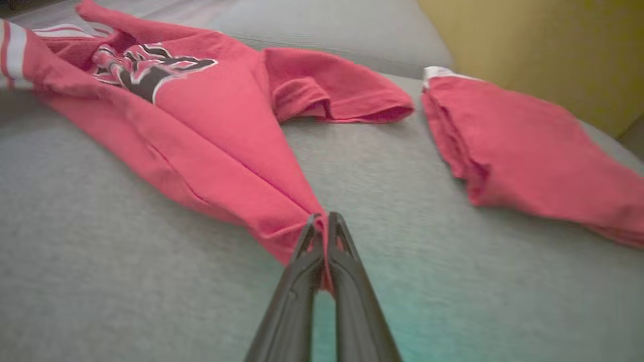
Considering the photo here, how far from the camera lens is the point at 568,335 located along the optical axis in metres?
0.134

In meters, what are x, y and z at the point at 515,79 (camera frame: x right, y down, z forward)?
(0.343, -0.217, 0.427)

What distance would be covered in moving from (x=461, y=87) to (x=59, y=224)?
0.320 metres

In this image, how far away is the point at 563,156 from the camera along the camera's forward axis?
0.603 feet

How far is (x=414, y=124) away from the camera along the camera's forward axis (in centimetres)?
23.5

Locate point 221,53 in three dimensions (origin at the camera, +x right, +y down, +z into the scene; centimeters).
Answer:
(-9.0, -13.2, 21.8)

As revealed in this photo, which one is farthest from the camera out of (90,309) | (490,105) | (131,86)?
(490,105)

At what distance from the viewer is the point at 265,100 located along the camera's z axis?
17.7cm

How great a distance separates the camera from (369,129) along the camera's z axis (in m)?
0.220

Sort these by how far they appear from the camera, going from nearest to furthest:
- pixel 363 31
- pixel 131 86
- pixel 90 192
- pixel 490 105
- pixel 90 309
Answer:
pixel 90 309, pixel 90 192, pixel 131 86, pixel 490 105, pixel 363 31

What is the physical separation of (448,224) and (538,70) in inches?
17.33

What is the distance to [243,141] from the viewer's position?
0.488 ft

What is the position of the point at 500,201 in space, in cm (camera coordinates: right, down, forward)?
(12.6, 0.0, 17.3)

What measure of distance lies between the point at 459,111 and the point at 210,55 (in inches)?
8.68

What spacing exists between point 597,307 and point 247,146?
0.779 ft

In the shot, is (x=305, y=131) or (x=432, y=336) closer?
(x=432, y=336)

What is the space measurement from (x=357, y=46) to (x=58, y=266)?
53.0 cm

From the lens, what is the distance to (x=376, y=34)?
19.65 inches

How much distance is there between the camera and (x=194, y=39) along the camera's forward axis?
0.729ft

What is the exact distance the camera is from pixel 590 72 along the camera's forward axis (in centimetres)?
39.4

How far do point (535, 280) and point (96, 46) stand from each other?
0.384 m

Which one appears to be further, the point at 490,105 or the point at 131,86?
the point at 490,105
